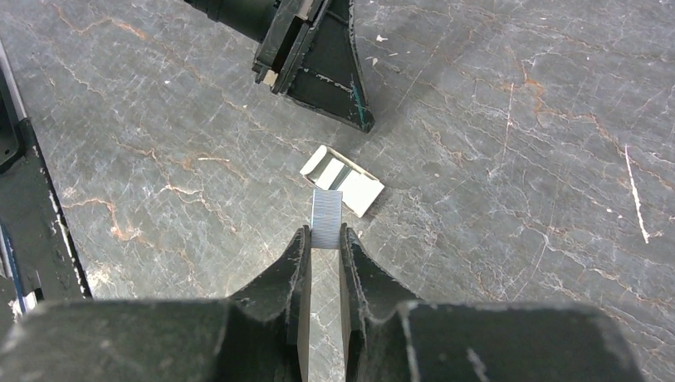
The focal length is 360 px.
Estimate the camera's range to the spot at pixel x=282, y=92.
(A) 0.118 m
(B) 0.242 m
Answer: B
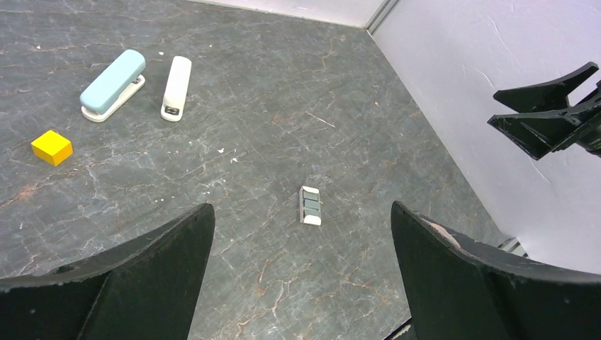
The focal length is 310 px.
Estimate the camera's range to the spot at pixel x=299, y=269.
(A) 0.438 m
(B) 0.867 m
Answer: A
